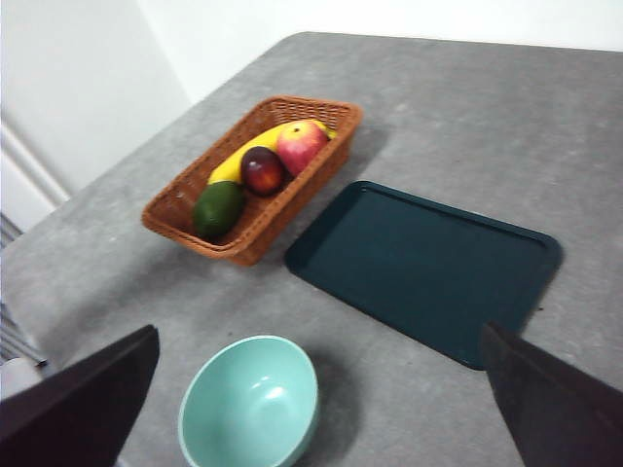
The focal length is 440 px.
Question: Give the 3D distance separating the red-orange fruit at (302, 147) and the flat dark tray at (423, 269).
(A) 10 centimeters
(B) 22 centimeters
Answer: B

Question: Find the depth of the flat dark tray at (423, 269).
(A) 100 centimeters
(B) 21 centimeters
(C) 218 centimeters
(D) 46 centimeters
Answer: D

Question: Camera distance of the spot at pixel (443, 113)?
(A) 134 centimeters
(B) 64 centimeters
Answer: B

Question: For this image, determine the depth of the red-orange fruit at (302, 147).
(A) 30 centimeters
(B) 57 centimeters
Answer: B

